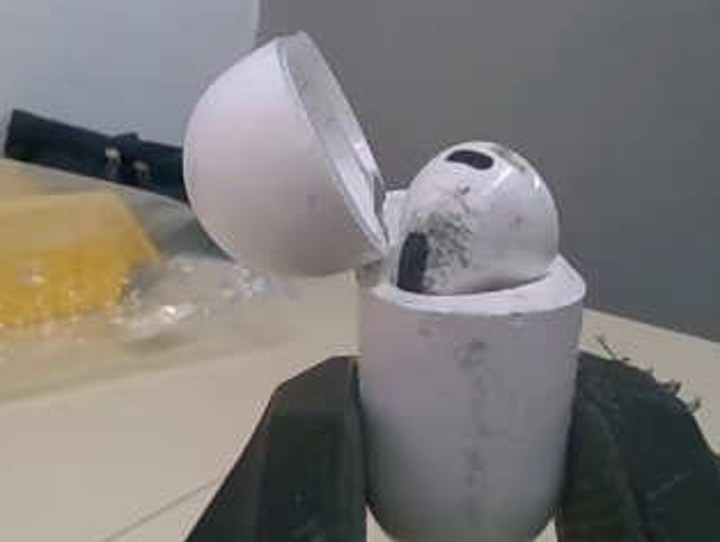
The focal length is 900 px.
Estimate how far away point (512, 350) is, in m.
0.076
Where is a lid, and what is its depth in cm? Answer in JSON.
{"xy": [285, 189], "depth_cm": 7.4}
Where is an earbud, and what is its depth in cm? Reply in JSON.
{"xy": [480, 219], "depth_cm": 7.7}
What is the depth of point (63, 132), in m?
0.728
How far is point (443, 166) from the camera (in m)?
0.080
